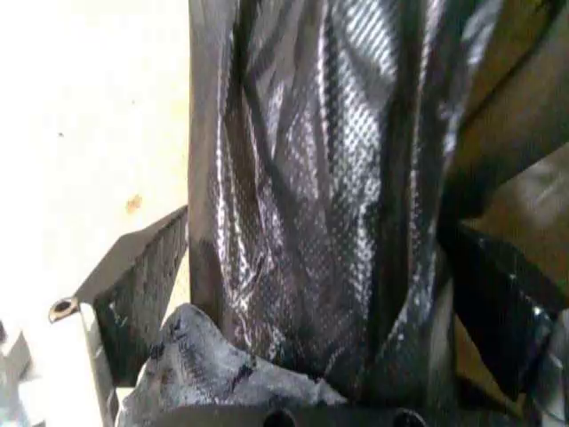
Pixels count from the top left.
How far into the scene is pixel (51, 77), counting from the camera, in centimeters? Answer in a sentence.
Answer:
The distance from the camera to pixel (51, 77) is 30.3 centimeters.
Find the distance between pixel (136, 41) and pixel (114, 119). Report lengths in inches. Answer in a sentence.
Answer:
Between pixel (136, 41) and pixel (114, 119), the distance is 2.9 inches.
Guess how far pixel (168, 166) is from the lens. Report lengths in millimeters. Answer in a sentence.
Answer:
From the lens, pixel (168, 166) is about 319 millimeters away.
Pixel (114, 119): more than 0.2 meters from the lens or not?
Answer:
Yes
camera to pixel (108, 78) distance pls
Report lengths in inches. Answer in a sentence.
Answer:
Pixel (108, 78) lies at roughly 12.4 inches from the camera.
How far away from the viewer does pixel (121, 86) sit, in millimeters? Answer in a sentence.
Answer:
The estimated depth of pixel (121, 86) from the camera is 316 millimeters.
